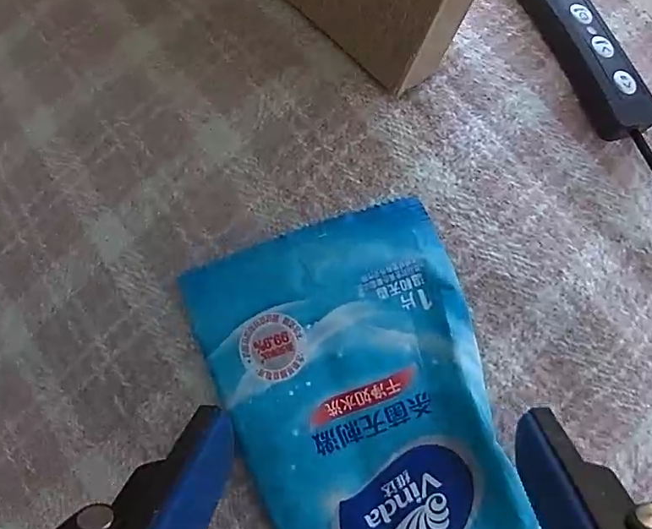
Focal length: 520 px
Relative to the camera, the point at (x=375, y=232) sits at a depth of 13 centimeters.
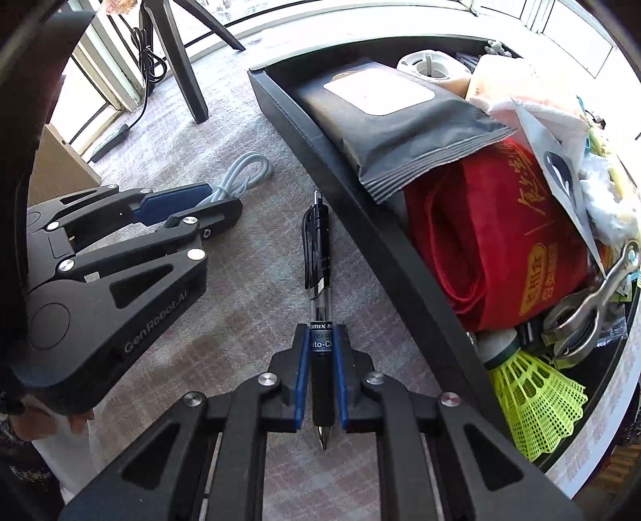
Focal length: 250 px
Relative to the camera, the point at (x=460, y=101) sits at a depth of 8 centimeters.
